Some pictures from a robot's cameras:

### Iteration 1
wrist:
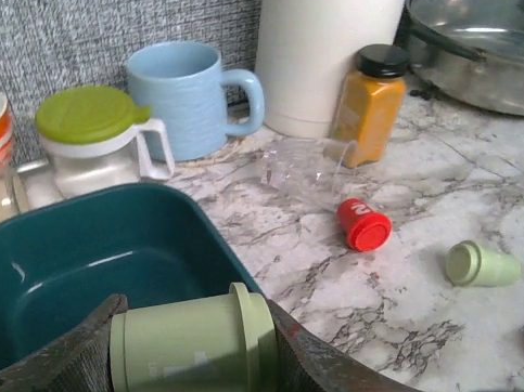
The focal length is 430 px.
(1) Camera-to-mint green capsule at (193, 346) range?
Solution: 4.4 inches
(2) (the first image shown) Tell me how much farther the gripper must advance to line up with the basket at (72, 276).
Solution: 4.6 inches

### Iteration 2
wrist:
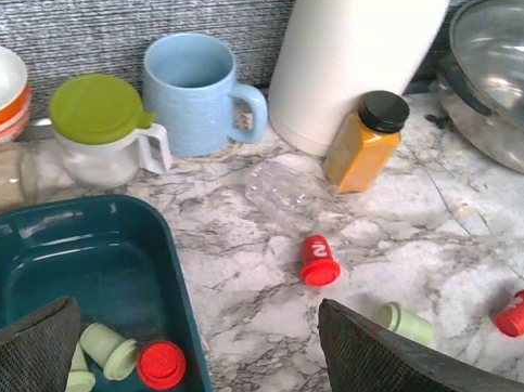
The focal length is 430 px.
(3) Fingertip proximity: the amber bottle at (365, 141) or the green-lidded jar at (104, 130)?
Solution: the green-lidded jar
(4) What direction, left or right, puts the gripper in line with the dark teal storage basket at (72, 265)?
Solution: left

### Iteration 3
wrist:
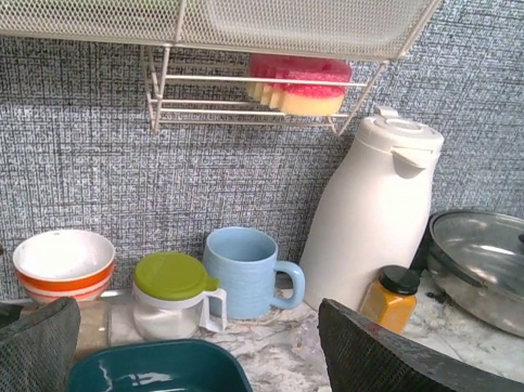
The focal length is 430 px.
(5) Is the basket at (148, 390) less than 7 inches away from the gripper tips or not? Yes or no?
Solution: no

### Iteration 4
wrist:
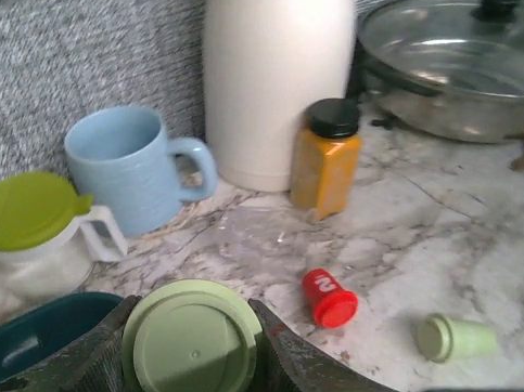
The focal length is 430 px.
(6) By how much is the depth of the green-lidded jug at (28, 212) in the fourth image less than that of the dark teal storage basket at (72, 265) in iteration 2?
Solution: 2.5 inches
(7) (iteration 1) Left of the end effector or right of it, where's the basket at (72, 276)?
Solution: left
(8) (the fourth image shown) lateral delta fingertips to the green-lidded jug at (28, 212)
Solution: left by 5.0 inches
